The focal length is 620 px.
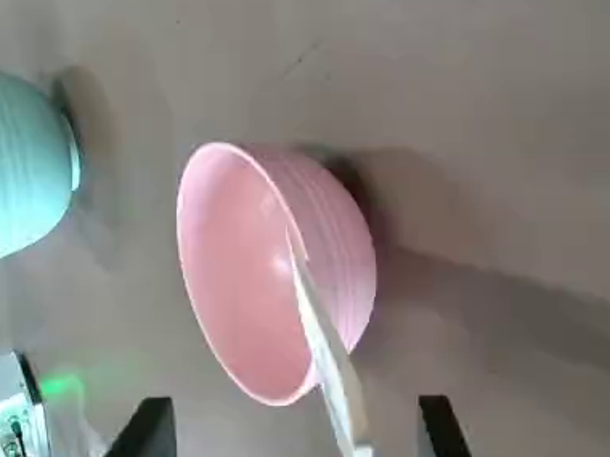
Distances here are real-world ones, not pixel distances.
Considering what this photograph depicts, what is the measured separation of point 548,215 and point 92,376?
0.72 meters

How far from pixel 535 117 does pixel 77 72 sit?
1.656 feet

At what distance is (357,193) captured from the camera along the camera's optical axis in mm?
289

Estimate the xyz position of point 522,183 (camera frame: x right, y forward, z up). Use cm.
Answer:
(7.6, 21.4, 1.6)

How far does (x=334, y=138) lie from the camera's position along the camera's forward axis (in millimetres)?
295

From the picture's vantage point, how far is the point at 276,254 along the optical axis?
0.33 meters

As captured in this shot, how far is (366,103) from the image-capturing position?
27.0 cm

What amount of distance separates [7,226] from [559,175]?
51.3cm

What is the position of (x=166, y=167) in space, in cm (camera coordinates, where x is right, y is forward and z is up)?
(-10.3, 46.6, 4.6)

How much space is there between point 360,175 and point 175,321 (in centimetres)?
28.6

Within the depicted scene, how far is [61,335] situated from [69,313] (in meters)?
0.09

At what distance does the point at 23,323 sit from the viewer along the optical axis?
1.15 meters

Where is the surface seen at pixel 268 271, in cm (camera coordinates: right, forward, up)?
(-1.9, 33.4, -2.3)

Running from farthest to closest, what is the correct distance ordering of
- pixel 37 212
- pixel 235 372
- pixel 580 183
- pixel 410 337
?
pixel 37 212, pixel 235 372, pixel 410 337, pixel 580 183

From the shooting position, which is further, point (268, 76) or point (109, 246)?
point (109, 246)

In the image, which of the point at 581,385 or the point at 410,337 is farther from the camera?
the point at 410,337

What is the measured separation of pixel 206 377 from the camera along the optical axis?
492 millimetres

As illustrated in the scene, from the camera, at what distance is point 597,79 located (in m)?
0.18

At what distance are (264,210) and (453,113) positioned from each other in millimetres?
127

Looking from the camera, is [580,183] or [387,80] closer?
[580,183]

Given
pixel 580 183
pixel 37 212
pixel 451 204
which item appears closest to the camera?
pixel 580 183

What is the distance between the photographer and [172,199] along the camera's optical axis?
470 mm

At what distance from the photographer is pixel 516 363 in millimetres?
235
